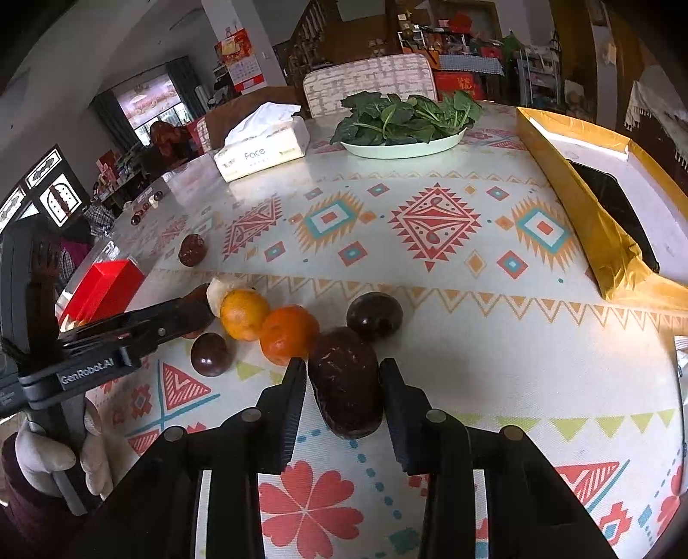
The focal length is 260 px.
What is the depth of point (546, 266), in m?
0.134
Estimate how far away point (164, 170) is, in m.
2.681
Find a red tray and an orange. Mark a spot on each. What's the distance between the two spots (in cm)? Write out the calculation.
Red tray: pixel (113, 292), depth ≈ 23.1 cm
Orange: pixel (290, 330), depth ≈ 12.7 cm
Difference in the image plane ≈ 25.0 cm
Depth difference = 23.1 - 12.7 = 10.4 cm
Straight-line distance = √(difference in the image plane² + depth difference²) = √(25.0² + 10.4²) = 27.1 cm
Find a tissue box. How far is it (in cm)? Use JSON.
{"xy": [285, 142], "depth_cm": 32.3}
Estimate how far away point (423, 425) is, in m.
0.073
